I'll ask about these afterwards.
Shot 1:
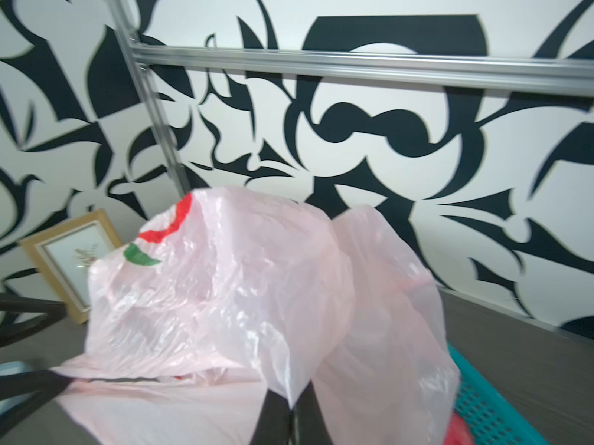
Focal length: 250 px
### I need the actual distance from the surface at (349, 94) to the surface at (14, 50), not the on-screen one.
Around 0.628 m.

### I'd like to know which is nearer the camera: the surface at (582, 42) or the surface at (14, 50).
The surface at (582, 42).

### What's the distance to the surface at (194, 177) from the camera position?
Around 0.828 m.

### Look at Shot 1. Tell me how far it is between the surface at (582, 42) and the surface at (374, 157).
Around 0.287 m.

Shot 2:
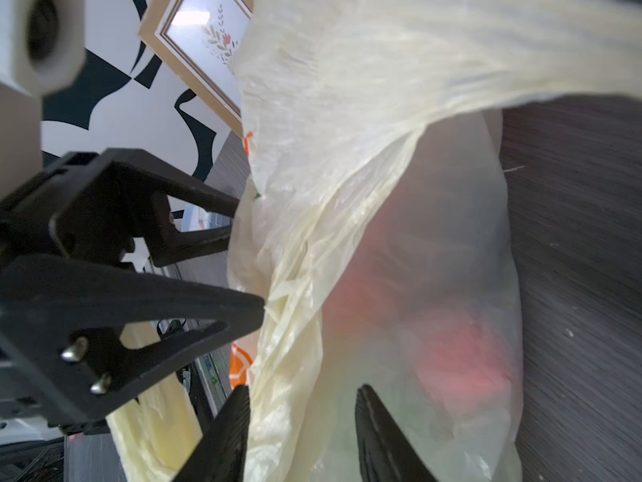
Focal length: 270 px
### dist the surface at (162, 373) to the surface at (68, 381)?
Around 0.030 m.

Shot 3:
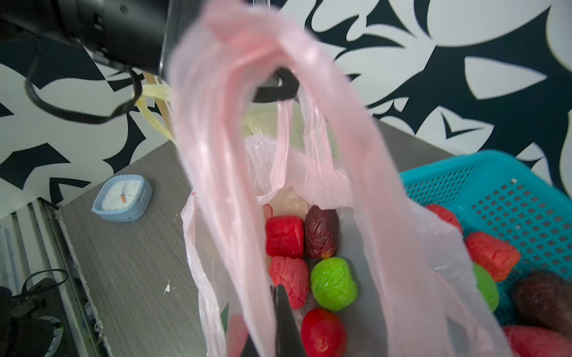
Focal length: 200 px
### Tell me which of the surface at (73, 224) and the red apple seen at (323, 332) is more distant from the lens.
The surface at (73, 224).

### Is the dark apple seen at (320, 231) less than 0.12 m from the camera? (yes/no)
No.

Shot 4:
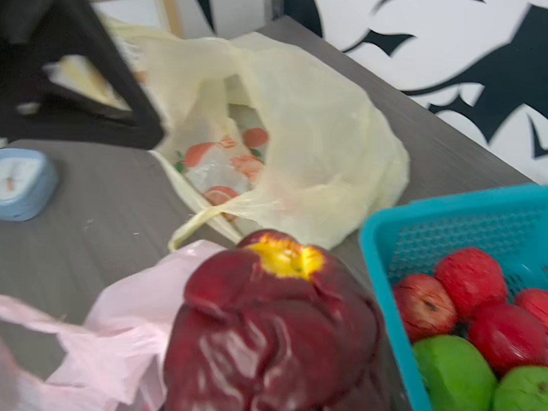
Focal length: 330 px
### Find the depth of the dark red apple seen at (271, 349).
Around 0.063 m.

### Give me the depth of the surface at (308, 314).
Around 0.068 m.

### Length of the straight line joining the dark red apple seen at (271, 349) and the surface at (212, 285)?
Around 0.019 m.

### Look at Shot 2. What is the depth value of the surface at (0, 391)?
Around 0.086 m.

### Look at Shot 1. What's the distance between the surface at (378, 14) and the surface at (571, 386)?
Around 0.636 m.

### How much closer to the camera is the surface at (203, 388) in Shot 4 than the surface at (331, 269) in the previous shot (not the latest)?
0.192 m.

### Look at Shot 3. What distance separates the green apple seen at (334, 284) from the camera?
Around 0.248 m.

